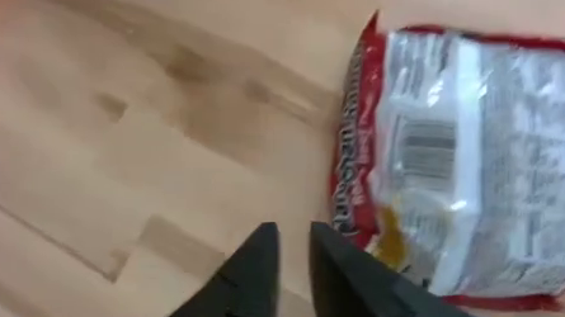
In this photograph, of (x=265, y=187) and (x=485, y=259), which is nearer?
(x=485, y=259)

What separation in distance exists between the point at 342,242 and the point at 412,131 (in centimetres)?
10.6

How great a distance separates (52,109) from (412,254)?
21.7 centimetres

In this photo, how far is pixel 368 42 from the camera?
0.20 meters

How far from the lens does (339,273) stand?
0.08 m

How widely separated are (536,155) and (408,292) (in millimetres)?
136

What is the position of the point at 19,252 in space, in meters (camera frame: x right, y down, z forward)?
(-0.152, 0.055, 0.230)

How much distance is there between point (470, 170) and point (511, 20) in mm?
101

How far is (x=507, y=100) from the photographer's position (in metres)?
0.18

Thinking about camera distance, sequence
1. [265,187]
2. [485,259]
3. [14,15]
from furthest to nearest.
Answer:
[14,15] > [265,187] > [485,259]

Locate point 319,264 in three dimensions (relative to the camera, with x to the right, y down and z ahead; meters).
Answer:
(0.008, 0.024, 0.092)

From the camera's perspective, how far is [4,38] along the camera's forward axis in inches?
10.16

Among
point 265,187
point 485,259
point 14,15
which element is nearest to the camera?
point 485,259

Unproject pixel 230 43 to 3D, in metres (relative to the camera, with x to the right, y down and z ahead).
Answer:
(-0.030, -0.066, 0.240)

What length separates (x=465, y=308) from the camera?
0.645 feet

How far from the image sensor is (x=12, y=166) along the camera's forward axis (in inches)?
9.48

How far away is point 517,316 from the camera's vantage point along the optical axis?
0.652 ft

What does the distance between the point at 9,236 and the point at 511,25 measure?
30.2 centimetres

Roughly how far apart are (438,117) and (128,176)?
16.5 cm

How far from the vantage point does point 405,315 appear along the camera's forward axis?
62 millimetres

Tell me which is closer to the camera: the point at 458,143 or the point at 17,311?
the point at 458,143

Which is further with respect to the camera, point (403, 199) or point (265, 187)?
point (265, 187)

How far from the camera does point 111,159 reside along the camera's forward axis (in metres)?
0.23
